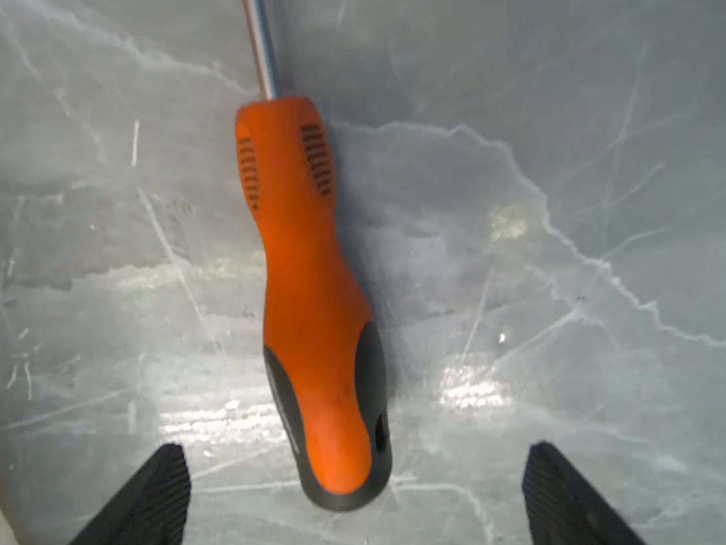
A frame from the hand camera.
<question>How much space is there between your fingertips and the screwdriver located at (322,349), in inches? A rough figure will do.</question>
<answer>1 in</answer>
